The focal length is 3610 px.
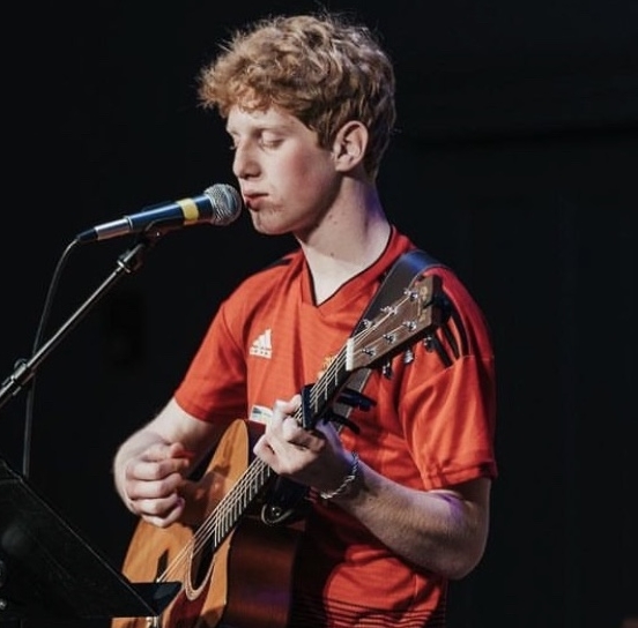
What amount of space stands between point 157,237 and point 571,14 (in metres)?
6.21

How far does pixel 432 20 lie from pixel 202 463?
6261 mm

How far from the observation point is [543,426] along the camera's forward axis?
11.9 meters

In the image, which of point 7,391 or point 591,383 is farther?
point 591,383

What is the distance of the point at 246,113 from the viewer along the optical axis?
534 cm

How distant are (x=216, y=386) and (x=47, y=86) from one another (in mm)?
7265

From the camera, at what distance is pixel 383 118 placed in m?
5.42

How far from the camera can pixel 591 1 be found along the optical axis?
11.5 m

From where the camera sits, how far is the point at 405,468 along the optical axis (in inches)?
201

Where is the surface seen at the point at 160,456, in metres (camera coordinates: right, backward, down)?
(-0.24, -5.44, 0.21)

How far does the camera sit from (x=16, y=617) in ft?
16.5

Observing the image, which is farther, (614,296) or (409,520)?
(614,296)

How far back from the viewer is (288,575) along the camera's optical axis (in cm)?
493

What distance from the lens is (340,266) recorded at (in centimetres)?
530

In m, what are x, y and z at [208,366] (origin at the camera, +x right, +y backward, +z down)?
(-0.18, -5.80, 0.08)

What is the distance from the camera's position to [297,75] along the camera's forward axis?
17.3 ft

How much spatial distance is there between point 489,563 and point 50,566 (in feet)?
23.3

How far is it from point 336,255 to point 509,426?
6687 mm

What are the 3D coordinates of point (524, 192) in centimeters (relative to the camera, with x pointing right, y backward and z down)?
(69, -1219, -41)

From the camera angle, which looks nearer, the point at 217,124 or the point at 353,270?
the point at 353,270

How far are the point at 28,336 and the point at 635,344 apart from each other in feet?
7.77
